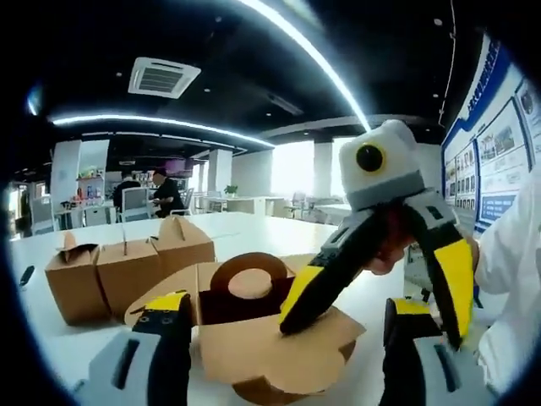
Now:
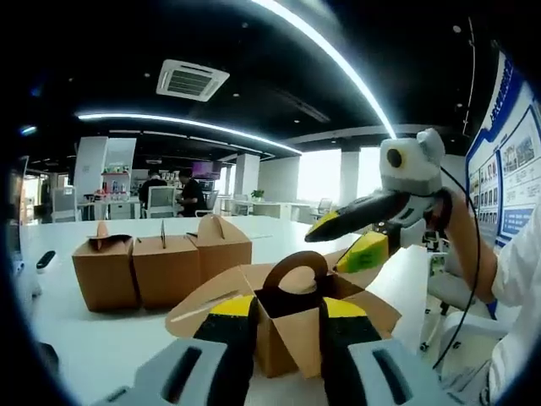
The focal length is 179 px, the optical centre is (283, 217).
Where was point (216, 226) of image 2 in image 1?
[177, 228]
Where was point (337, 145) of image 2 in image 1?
[310, 137]
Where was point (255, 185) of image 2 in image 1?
[229, 181]
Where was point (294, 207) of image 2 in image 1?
[268, 201]
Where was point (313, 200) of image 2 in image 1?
[286, 192]
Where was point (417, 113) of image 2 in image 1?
[391, 104]
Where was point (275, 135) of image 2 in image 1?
[247, 129]
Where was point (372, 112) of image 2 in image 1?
[345, 103]
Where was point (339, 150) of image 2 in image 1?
[312, 141]
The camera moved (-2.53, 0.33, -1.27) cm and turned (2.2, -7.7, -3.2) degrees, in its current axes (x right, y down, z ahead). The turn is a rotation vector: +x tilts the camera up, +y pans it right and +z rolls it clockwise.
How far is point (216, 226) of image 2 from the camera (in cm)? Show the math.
Match in image 1: (177, 228)
Lens distortion: too large to triangulate
Depth by eye: about 29.3 cm
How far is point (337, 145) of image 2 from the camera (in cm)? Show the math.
Match in image 1: (310, 137)
Lens distortion: too large to triangulate
Depth by eye: about 453.0 cm
